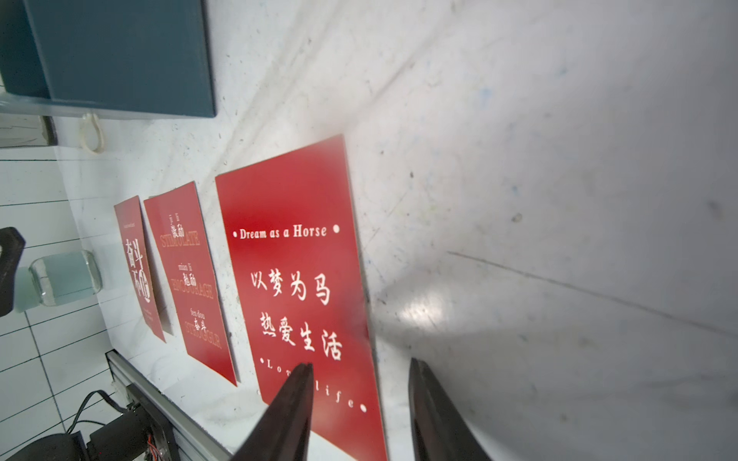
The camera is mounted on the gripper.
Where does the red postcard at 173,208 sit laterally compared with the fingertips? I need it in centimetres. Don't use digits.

Fifteen centimetres to the left.

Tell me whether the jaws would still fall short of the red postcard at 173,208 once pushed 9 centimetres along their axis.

Yep.

